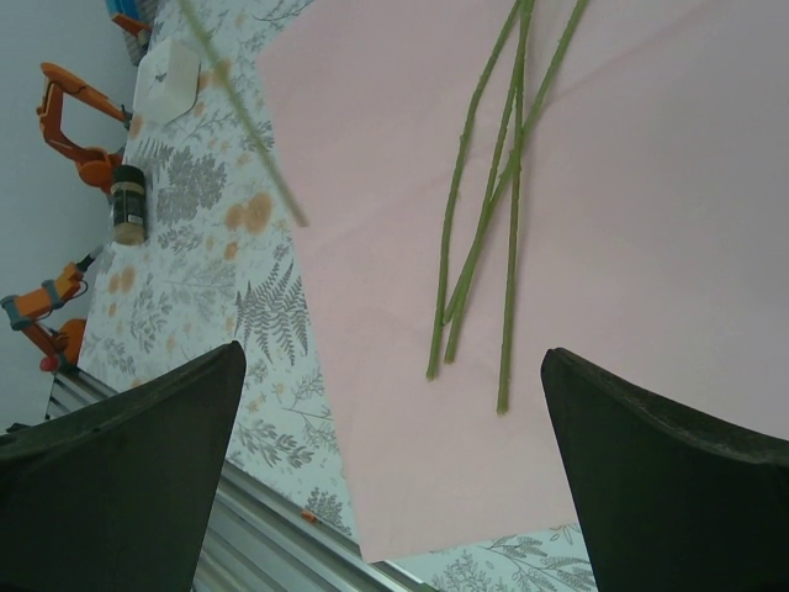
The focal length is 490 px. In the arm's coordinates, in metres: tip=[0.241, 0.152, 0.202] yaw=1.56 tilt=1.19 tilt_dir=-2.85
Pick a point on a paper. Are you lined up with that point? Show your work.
Paper: at (656, 179)
Where the gripper would land if lowered straight down: (578, 379)
Gap right in the image ≈ 0.056 m
Gap up in the image ≈ 0.116 m
Image right, in the arm's axes = (cos(yaw), sin(yaw)) = (cos(1.56), sin(1.56)) = (0.011, 1.000)
Image up, in the arm's axes = (-sin(yaw), cos(yaw)) = (-1.000, 0.011)
Move = gap right × image right + gap up × image up = 0.056 × (0.011, 1.000) + 0.116 × (-1.000, 0.011) = (-0.115, 0.057) m
Target = tip + move = (0.241, 0.152) + (-0.115, 0.057) = (0.126, 0.209) m
Length of the move = √((-0.115)² + 0.057²) = 0.128 m
Lined up (within 0.02 m)? 0.128 ≥ 0.02, so no
